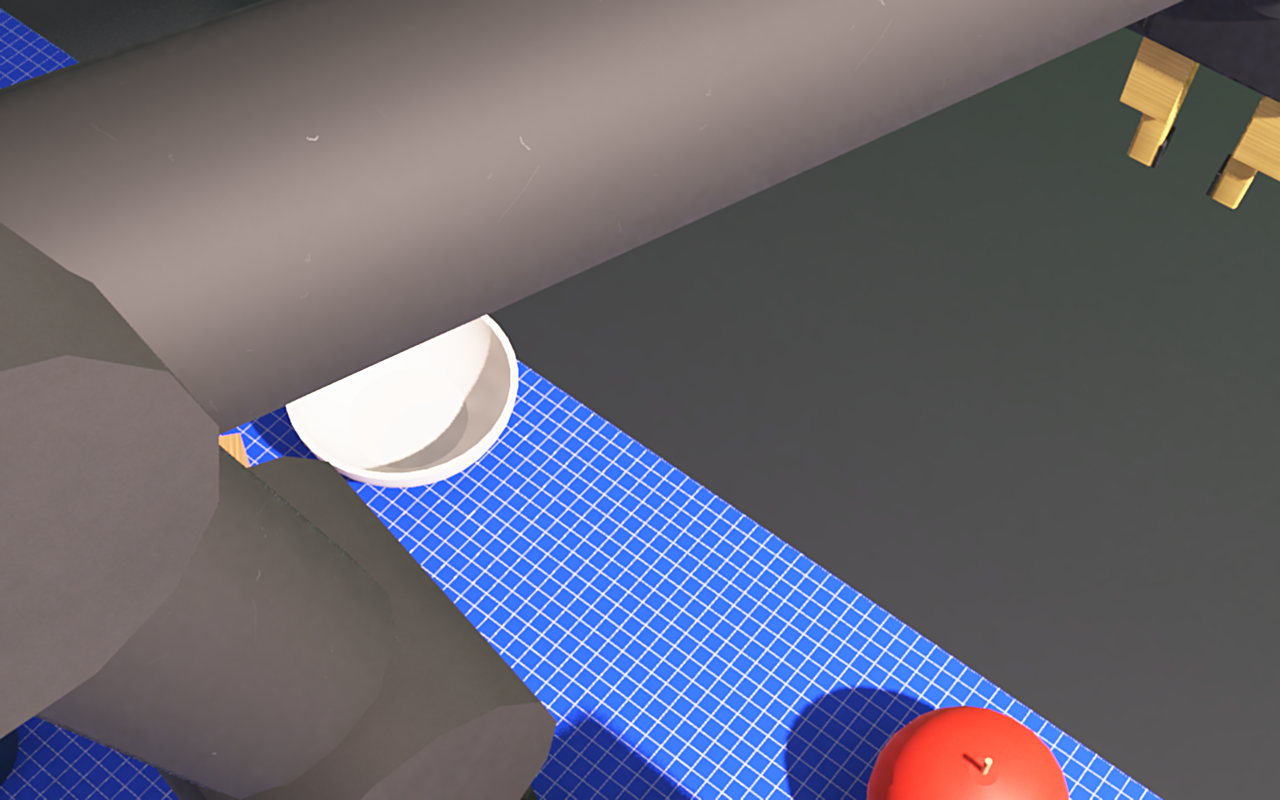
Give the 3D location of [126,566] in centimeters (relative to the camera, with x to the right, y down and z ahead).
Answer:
(-9.9, 3.2, 33.7)

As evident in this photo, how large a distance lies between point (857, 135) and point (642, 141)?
0.241 feet

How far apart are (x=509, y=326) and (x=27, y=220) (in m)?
1.32

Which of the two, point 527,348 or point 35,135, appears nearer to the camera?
point 35,135

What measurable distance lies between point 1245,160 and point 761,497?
0.82m

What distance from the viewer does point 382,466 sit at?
819 millimetres

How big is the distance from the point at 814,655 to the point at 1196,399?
3.098 feet

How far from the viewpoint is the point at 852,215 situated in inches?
67.73

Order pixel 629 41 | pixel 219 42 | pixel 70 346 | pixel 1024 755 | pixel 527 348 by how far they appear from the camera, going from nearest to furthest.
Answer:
1. pixel 70 346
2. pixel 219 42
3. pixel 629 41
4. pixel 1024 755
5. pixel 527 348

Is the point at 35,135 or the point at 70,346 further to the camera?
the point at 35,135

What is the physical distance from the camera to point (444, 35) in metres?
0.35

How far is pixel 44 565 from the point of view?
1.047 ft

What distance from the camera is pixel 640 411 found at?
5.201 ft

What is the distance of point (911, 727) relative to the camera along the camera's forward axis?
693 millimetres

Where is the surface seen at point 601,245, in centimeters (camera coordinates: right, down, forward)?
(-0.9, -3.5, 38.9)

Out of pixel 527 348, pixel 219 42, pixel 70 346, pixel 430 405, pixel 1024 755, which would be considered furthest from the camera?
pixel 527 348

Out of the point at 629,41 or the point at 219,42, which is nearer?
the point at 219,42

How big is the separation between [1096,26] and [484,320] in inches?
16.59

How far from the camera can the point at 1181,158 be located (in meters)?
1.77

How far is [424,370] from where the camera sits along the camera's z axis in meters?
0.85

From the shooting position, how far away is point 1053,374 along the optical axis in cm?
161.6

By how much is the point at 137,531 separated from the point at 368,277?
6.7cm

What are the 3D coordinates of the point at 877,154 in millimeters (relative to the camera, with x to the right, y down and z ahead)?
(241, -249, 1766)
